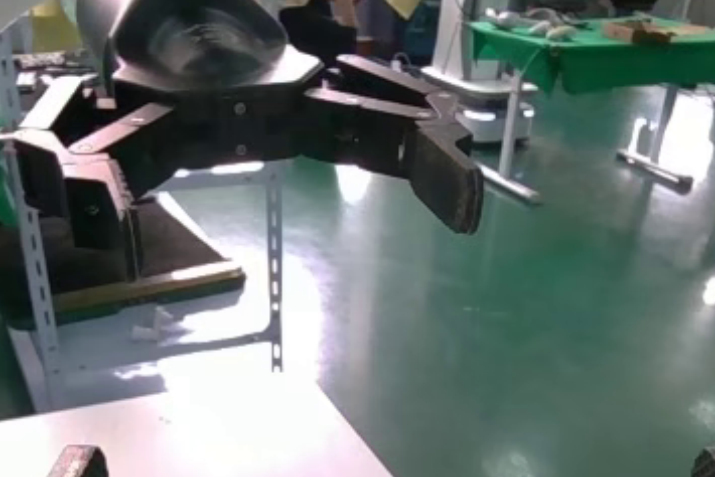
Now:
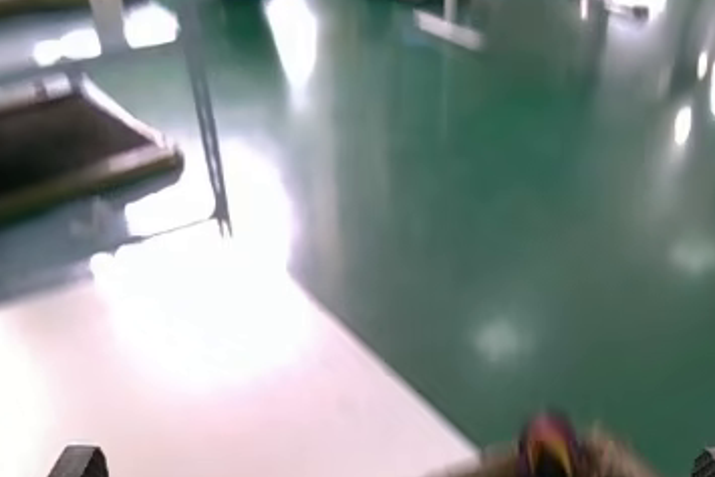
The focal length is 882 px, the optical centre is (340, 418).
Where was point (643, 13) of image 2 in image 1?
[687, 183]
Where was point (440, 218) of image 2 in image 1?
[475, 355]
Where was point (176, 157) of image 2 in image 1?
[239, 275]
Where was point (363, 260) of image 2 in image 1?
[398, 387]
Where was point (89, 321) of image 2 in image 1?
[155, 434]
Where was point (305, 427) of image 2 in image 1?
out of view
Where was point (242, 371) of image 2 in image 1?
out of view
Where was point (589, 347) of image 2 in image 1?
out of view
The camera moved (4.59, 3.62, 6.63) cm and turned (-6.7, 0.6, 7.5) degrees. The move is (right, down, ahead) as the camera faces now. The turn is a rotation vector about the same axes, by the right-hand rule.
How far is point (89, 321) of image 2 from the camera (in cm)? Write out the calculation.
Match in image 1: (155, 434)
Lens distortion: small
With the camera's turn undone = (155, 434) rotated by (6.7, -0.6, -7.5) degrees = (142, 356)
Disparity in x = 142 - 89 = 53 px
Pixels from centre = 142 - 340 = -198 px
Depth = (focal length * move right - pixels from centre * move ahead) / disparity = (882 * 4.59 - (-198) * 6.63) / 53 = (4048.38 - (-1312.74)) / 53 = 5361.12 / 53 = 101.2 cm
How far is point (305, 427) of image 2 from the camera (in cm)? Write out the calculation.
Match in image 1: out of view, so can't triangulate
Estimated depth ≈ 82.8 cm
